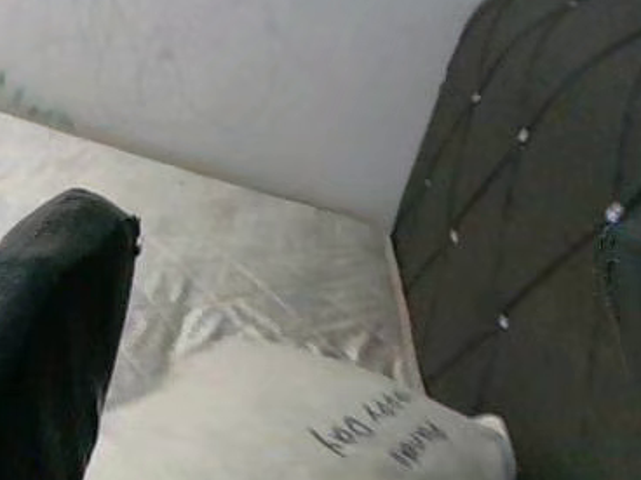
Depth of the surface at x=436, y=140 from the viewer? Report lengths in centimetres. Return JSON. -> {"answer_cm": 124.2}
What depth would a depth sensor at the camera report for the surface at x=338, y=315? Report lengths in centimetres. Return JSON. -> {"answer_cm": 103.6}
Let me know the depth of the surface at x=290, y=327. Report lengths in centimetres. Return JSON. -> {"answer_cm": 96.4}
distance from camera to the surface at x=60, y=100? Report lengths in centimetres. Return JSON. -> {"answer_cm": 137.9}
What distance separates the surface at x=615, y=207 from the camera? Report lengths in centimetres. Return JSON. -> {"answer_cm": 57.5}
